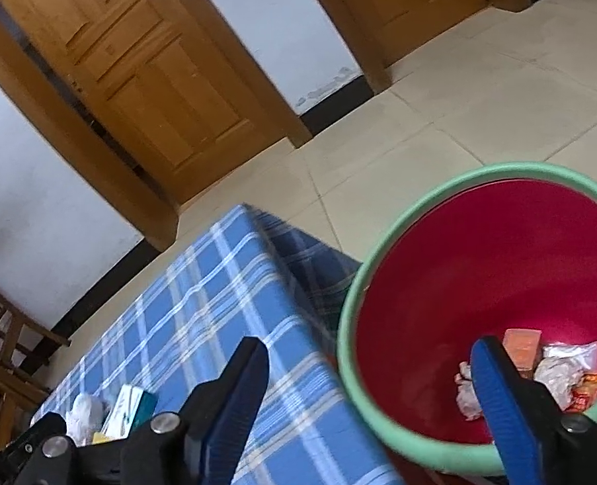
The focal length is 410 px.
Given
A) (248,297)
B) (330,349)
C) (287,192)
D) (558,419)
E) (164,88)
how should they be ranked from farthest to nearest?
(164,88), (287,192), (248,297), (330,349), (558,419)

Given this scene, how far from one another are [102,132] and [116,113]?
16.1 centimetres

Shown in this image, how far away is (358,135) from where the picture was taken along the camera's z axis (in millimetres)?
1632

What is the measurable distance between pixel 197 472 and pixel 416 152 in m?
1.369

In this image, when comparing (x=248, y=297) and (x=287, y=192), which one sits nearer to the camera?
(x=248, y=297)

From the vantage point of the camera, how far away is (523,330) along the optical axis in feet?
1.337

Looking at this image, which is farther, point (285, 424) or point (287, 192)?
point (287, 192)

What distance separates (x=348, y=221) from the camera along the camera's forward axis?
1.306 metres

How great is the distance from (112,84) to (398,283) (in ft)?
6.557

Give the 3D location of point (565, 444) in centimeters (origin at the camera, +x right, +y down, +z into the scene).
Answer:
(5.1, 4.1, 6.0)

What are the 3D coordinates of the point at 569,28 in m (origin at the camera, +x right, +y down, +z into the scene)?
(1.111, -0.933, 1.264)

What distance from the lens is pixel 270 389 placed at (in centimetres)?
29.2

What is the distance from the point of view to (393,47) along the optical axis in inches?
73.45

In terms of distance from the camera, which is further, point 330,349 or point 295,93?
point 295,93

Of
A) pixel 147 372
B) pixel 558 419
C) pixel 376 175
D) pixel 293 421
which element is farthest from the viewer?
pixel 376 175

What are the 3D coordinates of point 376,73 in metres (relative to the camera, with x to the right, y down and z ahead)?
(0.338, -0.777, 1.730)

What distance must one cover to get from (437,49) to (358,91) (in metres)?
0.483

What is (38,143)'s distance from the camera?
5.311 ft

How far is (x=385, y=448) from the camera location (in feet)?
0.722

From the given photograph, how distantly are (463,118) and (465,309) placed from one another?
3.580 feet

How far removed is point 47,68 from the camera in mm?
1729

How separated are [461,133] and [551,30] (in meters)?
0.767

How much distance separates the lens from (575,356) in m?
0.357
